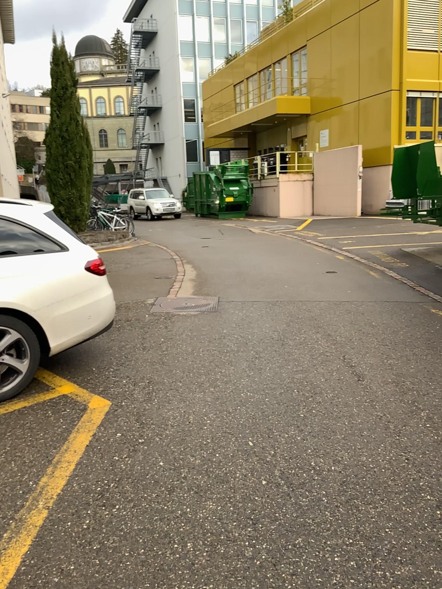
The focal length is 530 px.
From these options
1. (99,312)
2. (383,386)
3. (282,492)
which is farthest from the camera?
(99,312)

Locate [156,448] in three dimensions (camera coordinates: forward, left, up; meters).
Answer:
(3.12, 0.38, -0.91)

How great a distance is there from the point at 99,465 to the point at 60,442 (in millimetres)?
382

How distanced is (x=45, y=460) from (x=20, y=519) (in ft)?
1.73

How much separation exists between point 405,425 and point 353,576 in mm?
1417

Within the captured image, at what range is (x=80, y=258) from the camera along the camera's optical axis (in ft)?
13.6

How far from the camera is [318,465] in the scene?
2904 mm

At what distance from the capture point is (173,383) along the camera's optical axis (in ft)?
13.3

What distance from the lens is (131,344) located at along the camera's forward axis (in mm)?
4888

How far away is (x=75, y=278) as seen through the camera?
13.5 feet

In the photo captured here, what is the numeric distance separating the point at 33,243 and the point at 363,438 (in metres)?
2.85

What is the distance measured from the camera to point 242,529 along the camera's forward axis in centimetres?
239

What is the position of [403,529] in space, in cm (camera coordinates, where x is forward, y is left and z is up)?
(237, -82, -106)

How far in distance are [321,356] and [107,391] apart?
186 centimetres

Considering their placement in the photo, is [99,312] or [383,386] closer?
[383,386]

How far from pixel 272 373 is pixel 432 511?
6.15ft

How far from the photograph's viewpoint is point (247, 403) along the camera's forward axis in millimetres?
3712

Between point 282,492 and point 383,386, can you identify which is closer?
point 282,492

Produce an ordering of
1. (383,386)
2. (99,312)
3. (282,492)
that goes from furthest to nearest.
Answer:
(99,312)
(383,386)
(282,492)

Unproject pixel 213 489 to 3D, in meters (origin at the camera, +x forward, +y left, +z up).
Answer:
(2.70, 0.04, -1.00)

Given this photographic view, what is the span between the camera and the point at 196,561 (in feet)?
7.23

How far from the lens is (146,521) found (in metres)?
2.45
